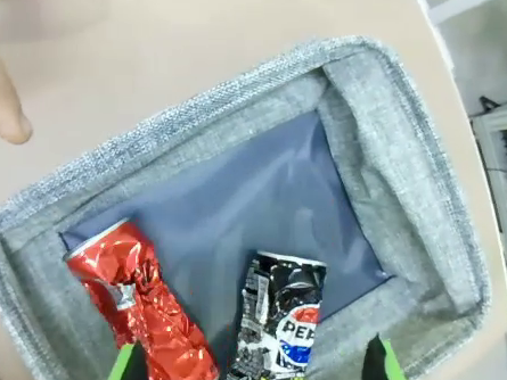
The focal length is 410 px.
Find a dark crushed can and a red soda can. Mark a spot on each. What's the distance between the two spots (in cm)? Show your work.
Dark crushed can: at (278, 330), depth ≈ 27.1 cm
Red soda can: at (141, 314), depth ≈ 25.3 cm
Gap across the image ≈ 8.9 cm
Depth gap = 27.1 - 25.3 = 1.8 cm
Straight-line distance = √(gap across the image² + depth gap²) = √(8.9² + 1.8²) = 9.1 cm
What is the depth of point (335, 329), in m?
0.322
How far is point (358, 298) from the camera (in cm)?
32.8
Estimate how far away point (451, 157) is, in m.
0.340
